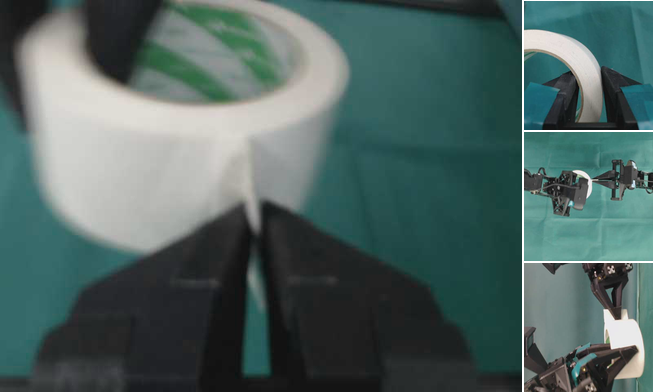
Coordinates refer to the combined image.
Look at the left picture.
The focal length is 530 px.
### How far does the duct tape located at (x=164, y=163) lie from the point of view of this shot? In cm, please. No need to be exact. Leave out the unit.
13

### How far does point (x=196, y=135) lie from the point of view of this shot? In cm, please. No need to be exact. Leave out the unit.
12

### How far does point (x=315, y=209) lie from the point of view of this shot? In cm, please. No need to be exact. Leave out the unit.
38

### How far does point (x=99, y=246) lie from the point of view of this shot? In cm, please. No need to be exact. Leave out the unit.
33

### How far does point (x=196, y=182) lie from the point of view of this shot? In cm, please. No need to be exact. Leave out the unit.
13

### How far does point (x=431, y=22) lie from the point of view of this shot? In cm, please. No need to be exact. Leave out the unit.
60

